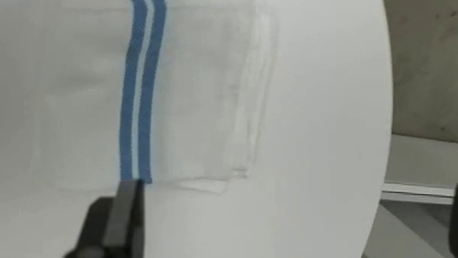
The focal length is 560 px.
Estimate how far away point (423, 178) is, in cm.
142.1
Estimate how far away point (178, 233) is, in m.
0.520
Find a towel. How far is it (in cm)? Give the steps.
Location: (154, 74)
Endpoints: (36, 85), (265, 89)
Span in the image = √((265 − 36)² + (89 − 85)²) = 229 px
Real span ≈ 17.5 cm
Depth = focal length × real span ÷ span in the image = 560 × 17.5 ÷ 229 = 42.8 cm
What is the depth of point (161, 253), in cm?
52.5
